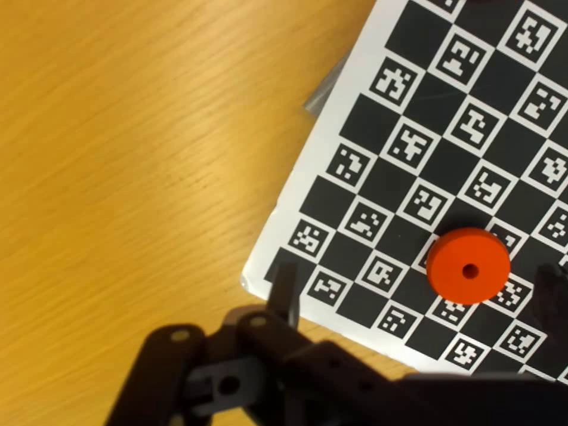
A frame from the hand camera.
Side to side, the width of the orange disc at pixel (467, 261) is about 3.7 cm.
The 3D distance between the orange disc at pixel (467, 261) and the checkered board at pixel (515, 105) comes to 7.0 cm.
